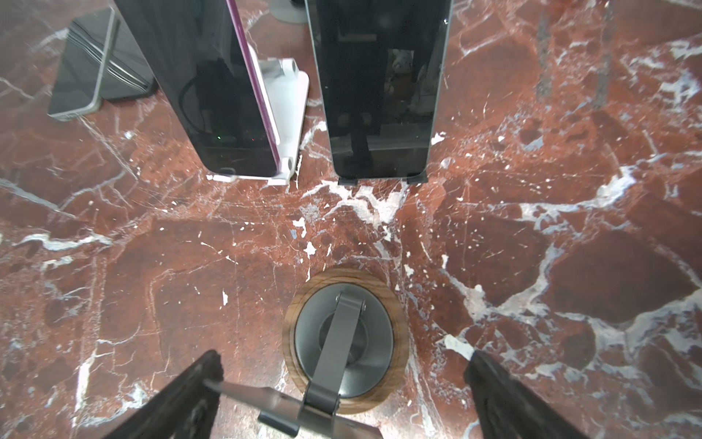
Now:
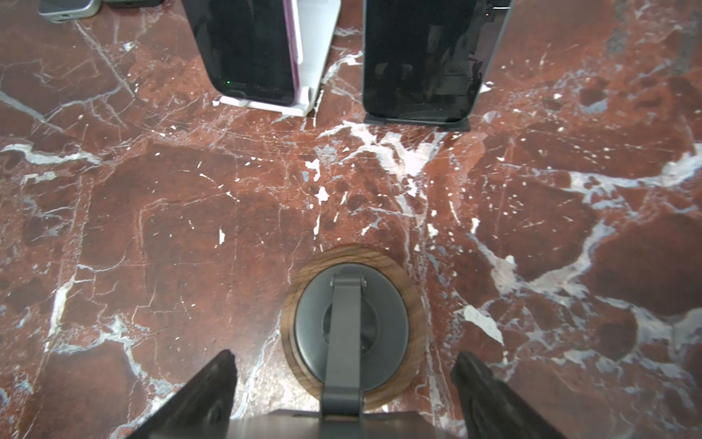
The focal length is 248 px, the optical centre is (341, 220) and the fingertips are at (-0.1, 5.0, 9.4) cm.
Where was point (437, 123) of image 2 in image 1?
[401, 177]
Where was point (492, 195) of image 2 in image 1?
[456, 232]
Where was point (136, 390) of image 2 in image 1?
out of view
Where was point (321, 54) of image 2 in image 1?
[296, 125]
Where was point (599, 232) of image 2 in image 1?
[551, 254]
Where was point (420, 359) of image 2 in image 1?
[411, 387]
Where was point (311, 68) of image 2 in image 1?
[289, 139]
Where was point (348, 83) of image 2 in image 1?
[323, 147]
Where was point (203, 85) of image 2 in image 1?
[196, 162]
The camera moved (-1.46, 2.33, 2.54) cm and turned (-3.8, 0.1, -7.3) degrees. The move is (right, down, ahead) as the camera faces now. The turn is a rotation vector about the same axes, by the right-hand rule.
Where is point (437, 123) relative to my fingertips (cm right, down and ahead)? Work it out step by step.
In image 1: (401, 177)
Lens distortion: small
Corrected for the turn = (401, 177) rotated by (3.8, -0.1, 7.3) degrees = (407, 168)
Disparity in y = 168 − 123 = 45 px
Pixels from centre = 168 − 220 = -52 px
Depth = (focal length × move down − pixels from centre × move ahead) / disparity = (248 × 2.33 − (-52) × 2.54) / 45 = (577.84 − (-132.08)) / 45 = 709.92 / 45 = 15.8 cm
Right of the camera ≈ 6.1 cm
Down from the camera ≈ -5.8 cm
From the fingertips = (right, down, depth) − fingertips = (6.1, -5.8, 15.8) − (-0.1, 5.0, 9.4) = (6.2, -10.8, 6.4) cm
If I closed now, would that point be between the fingertips? no
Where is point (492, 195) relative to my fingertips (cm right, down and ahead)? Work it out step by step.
In image 1: (456, 232)
Lens distortion: small
Corrected for the turn = (456, 232) rotated by (3.8, -0.1, 7.3) degrees = (454, 230)
Disparity in x = 454 − 492 = -38 px
Pixels from centre = 454 − 341 = 113 px
Depth = (focal length × move right − pixels from centre × move ahead) / disparity = (248 × (-1.46) − 113 × 2.54) / (-38) = (-362.08 − 287.02) / (-38) = -649.1 / (-38) = 17.1 cm
Right of the camera = (x − centre x) × depth / focal length = (492 − 341) × 17.1 / 248 = 10.4 cm
Down from the camera = (y − centre y) × depth / focal length = (195 − 220) × 17.1 / 248 = -1.7 cm
From the fingertips = (right, down, depth) − fingertips = (10.4, -1.7, 17.1) − (-0.1, 5.0, 9.4) = (10.5, -6.7, 7.7) cm
If I closed now, would that point be between the fingertips? no
